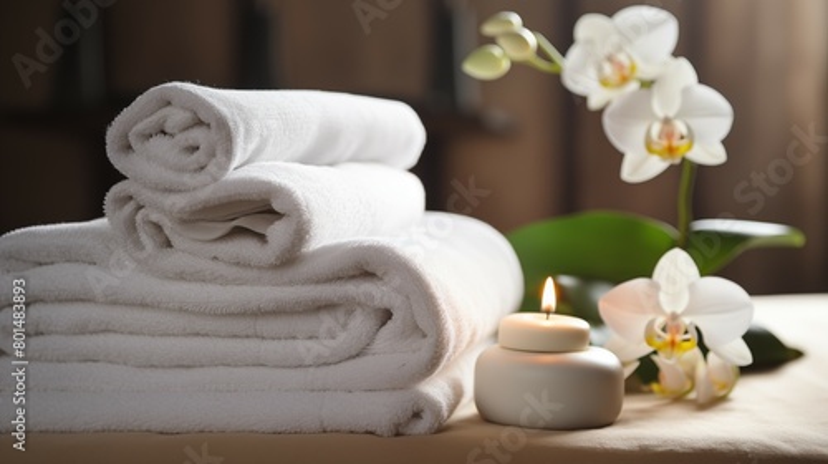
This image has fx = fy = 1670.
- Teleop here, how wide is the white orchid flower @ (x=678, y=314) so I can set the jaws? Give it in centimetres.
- The span of the white orchid flower @ (x=678, y=314) from edge to edge is 8.6 centimetres.
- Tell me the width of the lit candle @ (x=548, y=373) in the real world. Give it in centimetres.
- Width-wise, the lit candle @ (x=548, y=373) comes in at 7.7 centimetres.
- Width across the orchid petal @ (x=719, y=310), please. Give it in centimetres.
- The real-world width of the orchid petal @ (x=719, y=310) is close to 3.9 centimetres.
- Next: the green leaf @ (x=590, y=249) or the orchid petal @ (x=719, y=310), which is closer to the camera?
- Comparing the green leaf @ (x=590, y=249) with the orchid petal @ (x=719, y=310), the nearer to the camera is the orchid petal.
